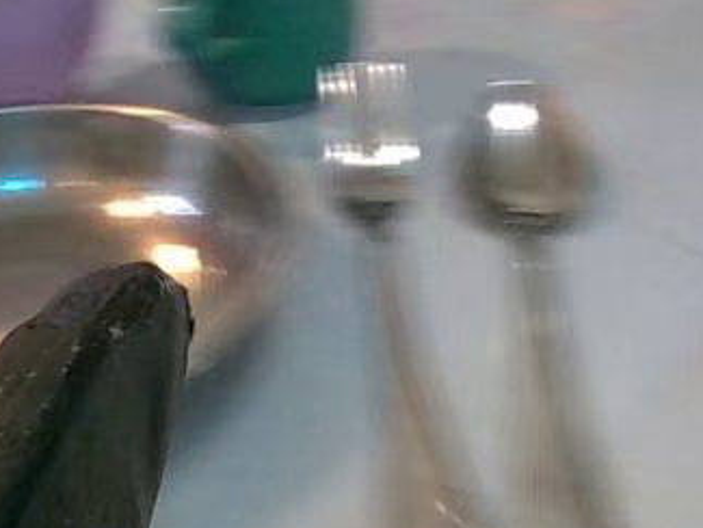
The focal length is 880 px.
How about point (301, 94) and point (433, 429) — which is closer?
point (433, 429)

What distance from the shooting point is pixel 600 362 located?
206 mm

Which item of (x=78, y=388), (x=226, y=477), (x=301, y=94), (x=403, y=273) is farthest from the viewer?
(x=301, y=94)

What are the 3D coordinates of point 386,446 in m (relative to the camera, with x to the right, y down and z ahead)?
(0.007, 0.039, 0.187)

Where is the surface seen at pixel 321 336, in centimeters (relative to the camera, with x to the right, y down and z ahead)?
(-0.7, 1.8, 21.9)

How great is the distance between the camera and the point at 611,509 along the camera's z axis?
6.61 inches

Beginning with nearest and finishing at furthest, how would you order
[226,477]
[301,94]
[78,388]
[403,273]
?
[78,388] → [226,477] → [403,273] → [301,94]

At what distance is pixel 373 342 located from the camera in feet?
0.710

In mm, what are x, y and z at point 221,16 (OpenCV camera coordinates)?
(-44, -84, 301)

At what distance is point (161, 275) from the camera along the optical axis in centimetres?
9.5

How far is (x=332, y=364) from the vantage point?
211mm

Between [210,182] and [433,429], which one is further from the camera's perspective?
[210,182]

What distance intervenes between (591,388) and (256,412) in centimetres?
7.6

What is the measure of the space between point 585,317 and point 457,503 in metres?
0.072

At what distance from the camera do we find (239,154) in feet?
0.813

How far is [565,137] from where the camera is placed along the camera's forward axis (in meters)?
0.284

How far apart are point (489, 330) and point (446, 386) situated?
2.4cm

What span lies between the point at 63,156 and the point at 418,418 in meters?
0.148

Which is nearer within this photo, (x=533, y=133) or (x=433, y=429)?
(x=433, y=429)

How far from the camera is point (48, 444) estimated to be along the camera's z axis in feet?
0.215

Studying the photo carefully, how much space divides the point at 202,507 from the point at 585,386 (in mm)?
89

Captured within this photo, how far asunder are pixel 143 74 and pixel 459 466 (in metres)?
0.259

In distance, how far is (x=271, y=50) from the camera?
31.9cm
